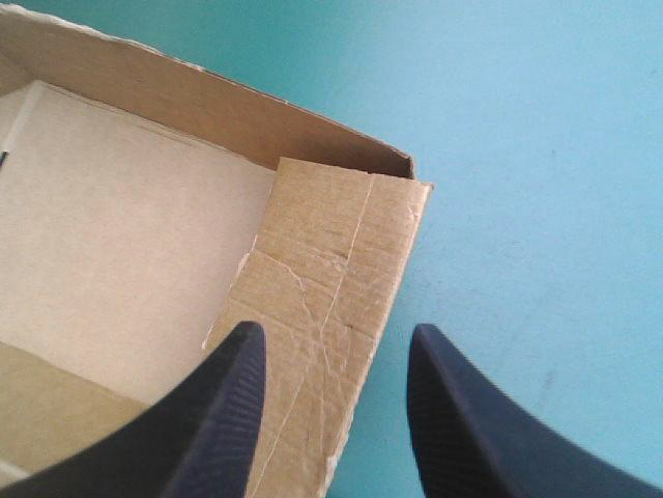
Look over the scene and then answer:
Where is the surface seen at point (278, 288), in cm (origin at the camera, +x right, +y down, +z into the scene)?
(-2.5, 3.1, 24.7)

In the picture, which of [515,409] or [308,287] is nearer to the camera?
[515,409]

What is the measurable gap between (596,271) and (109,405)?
310 millimetres

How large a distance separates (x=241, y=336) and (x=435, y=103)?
0.28 meters

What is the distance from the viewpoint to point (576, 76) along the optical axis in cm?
34.7

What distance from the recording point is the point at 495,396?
88 millimetres

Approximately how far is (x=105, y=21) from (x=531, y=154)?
0.31 metres

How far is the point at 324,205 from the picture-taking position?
247 mm

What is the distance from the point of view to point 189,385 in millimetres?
88

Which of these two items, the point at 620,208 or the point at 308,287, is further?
the point at 620,208

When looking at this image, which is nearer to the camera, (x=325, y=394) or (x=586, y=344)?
(x=325, y=394)

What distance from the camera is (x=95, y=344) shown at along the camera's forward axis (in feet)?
1.07

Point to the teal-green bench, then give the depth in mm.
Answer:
(538, 157), 340 mm

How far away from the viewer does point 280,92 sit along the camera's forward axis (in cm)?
35.7

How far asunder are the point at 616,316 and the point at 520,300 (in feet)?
0.19

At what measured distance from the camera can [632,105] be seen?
1.121 feet

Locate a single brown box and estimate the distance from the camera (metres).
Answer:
(135, 249), 0.338 metres

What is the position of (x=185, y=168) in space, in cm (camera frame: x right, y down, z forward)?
(-9.6, -3.8, 34.2)

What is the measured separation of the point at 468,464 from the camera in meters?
0.08
